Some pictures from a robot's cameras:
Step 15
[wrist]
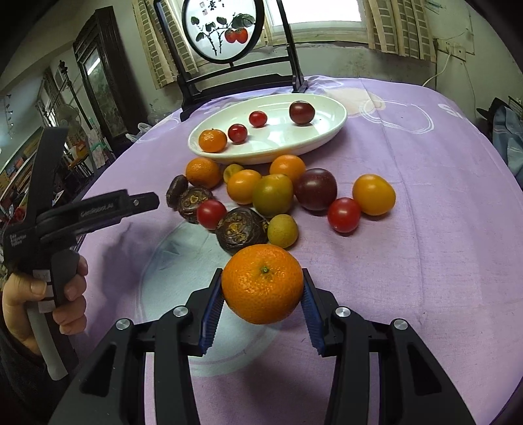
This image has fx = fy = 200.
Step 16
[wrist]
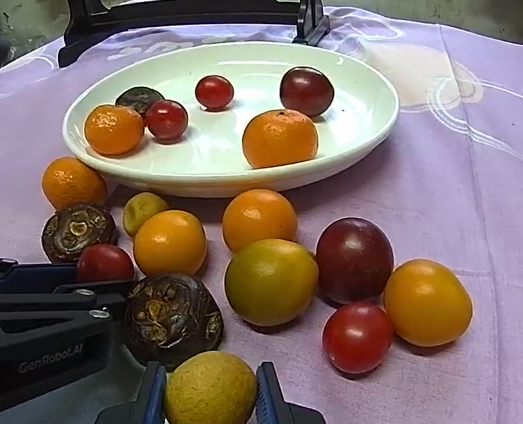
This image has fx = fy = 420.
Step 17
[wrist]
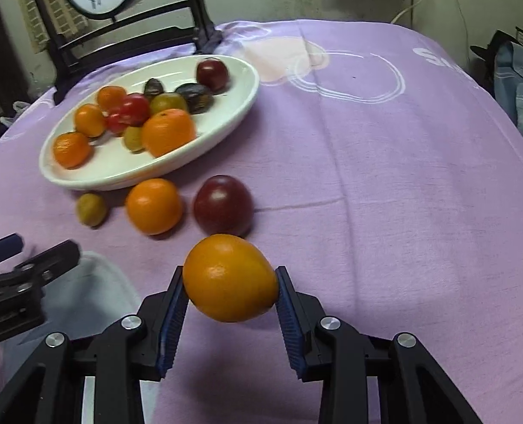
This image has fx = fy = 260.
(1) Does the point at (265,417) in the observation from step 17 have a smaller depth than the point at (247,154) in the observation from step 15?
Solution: yep
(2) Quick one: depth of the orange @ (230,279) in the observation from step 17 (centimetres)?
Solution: 9.4cm
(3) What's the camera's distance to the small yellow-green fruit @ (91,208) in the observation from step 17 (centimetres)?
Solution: 16.9cm
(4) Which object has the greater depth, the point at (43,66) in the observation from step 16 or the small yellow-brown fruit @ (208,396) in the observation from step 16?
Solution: the point at (43,66) in the observation from step 16
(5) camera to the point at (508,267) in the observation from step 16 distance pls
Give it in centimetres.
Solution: 20.1cm
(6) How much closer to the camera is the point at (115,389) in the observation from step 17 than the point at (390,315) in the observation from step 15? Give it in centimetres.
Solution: 6.3cm
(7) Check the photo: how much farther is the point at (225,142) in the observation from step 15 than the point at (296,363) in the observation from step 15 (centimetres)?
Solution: 17.2cm
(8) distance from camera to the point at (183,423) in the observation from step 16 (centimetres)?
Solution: 9.9cm
